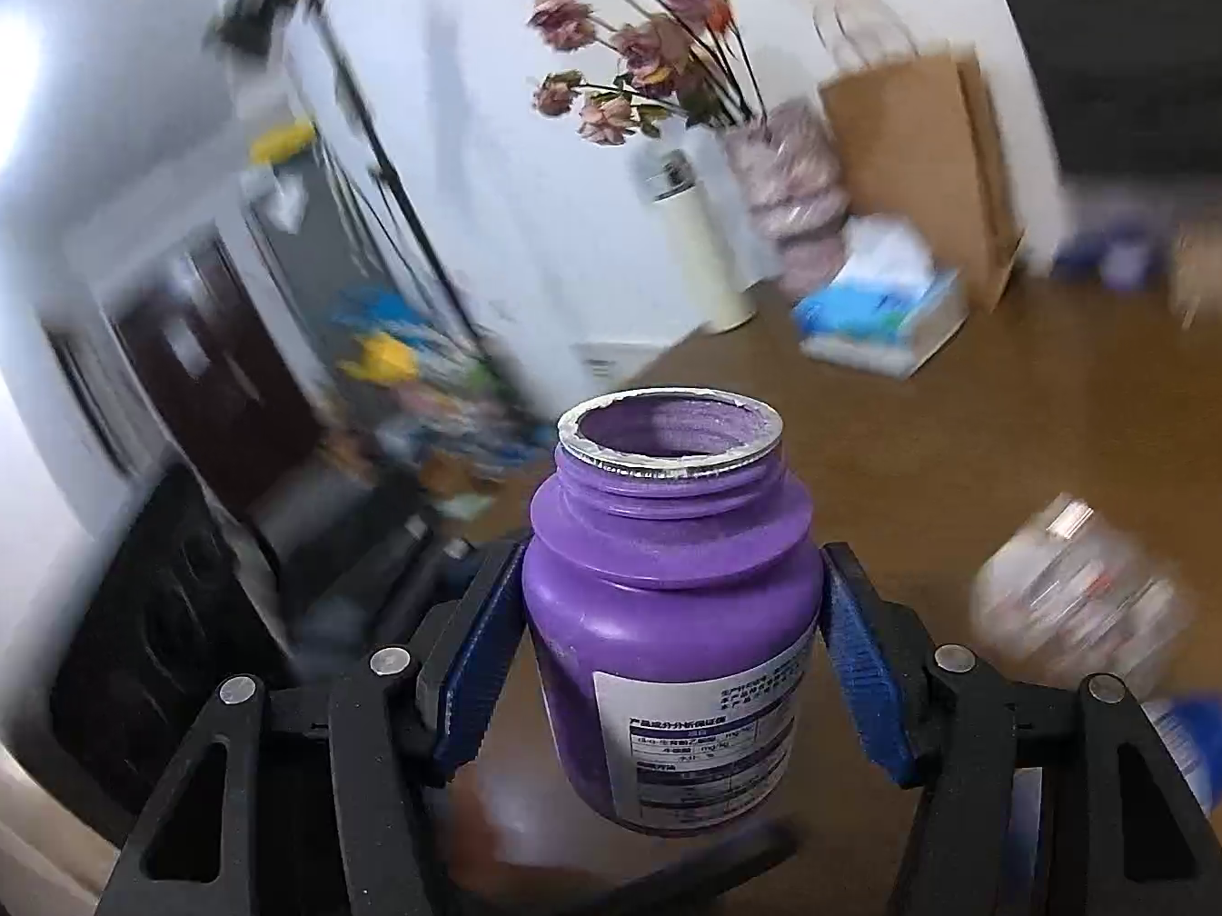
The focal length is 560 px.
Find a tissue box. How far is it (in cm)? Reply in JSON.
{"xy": [885, 333], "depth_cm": 45.1}
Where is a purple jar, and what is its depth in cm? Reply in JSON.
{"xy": [672, 562], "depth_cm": 8.7}
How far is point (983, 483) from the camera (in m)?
0.316
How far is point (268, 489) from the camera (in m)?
3.134
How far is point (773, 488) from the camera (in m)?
0.097
